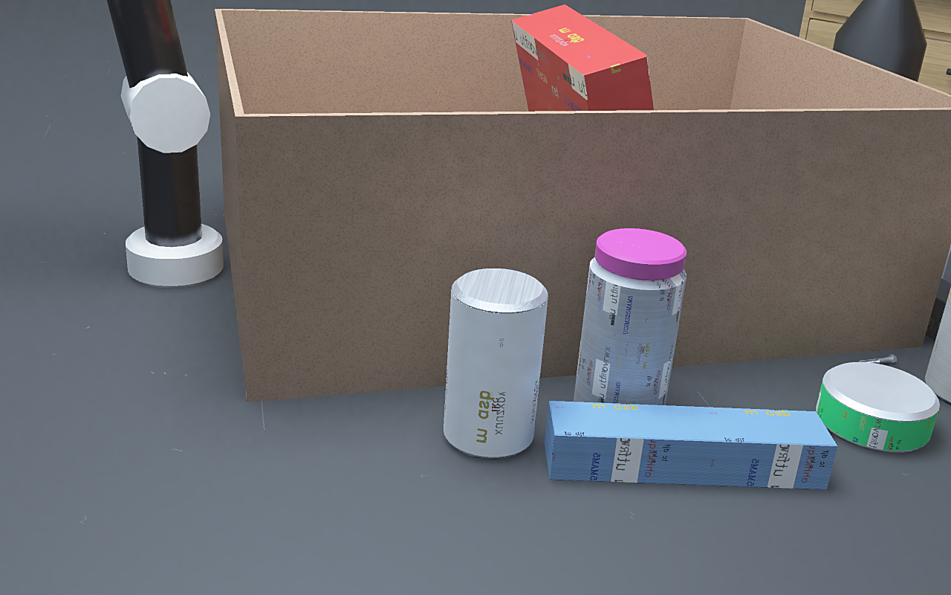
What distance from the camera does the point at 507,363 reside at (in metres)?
0.675

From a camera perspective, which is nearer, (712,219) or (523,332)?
(523,332)

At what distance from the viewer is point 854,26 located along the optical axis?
1.005 metres

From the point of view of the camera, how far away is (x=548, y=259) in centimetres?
77.6

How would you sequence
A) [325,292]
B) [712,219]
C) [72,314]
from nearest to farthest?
1. [325,292]
2. [712,219]
3. [72,314]

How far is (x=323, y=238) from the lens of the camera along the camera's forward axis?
0.720 meters

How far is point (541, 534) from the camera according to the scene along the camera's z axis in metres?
0.640

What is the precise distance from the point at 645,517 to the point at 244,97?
2.080 feet

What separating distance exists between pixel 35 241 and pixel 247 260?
40.8 cm

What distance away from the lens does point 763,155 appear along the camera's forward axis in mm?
786

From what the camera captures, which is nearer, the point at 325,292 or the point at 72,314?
the point at 325,292

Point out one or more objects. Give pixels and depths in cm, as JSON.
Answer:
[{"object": "jar", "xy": [631, 318], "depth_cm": 70.3}, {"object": "can", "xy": [494, 362], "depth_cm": 67.4}]

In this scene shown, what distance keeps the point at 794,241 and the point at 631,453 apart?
26.1 cm

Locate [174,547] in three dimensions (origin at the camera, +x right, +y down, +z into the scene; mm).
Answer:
(-182, 151, 607)

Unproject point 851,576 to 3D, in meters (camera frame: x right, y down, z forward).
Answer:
(0.232, 0.172, 0.622)

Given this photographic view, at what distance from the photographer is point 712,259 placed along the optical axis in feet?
2.677

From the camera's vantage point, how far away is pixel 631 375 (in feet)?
2.368

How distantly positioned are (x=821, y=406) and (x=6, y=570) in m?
0.578
